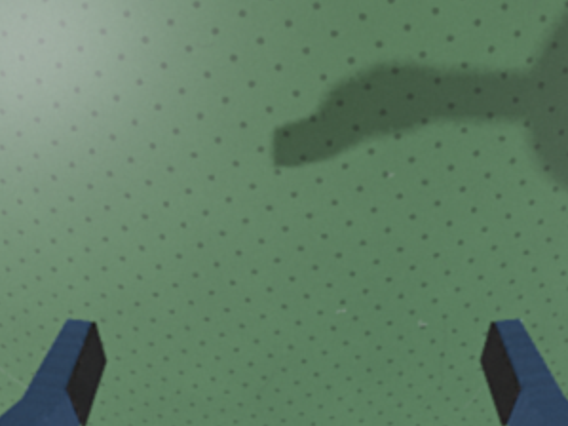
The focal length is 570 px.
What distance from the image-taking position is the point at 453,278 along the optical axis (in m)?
0.171

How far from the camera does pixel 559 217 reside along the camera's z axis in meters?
0.159

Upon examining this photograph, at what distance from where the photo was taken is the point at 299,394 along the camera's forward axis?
200 mm

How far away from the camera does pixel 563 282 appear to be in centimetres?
17.2

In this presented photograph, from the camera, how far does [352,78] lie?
0.139 metres

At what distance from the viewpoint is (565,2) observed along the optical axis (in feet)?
0.411

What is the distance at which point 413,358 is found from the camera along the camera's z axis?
7.46 inches

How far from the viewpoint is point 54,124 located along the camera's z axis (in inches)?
5.82

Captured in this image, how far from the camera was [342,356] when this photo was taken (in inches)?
7.45
